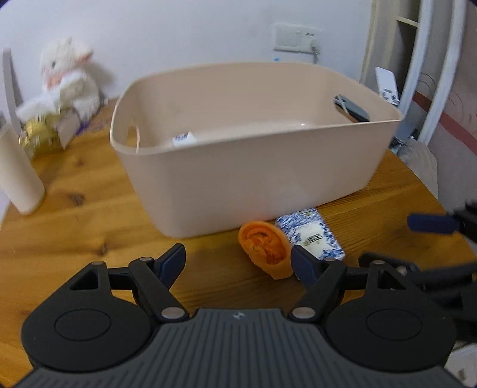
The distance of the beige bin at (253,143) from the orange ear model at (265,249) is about 3.8 in.
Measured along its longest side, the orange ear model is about 2.5 in.
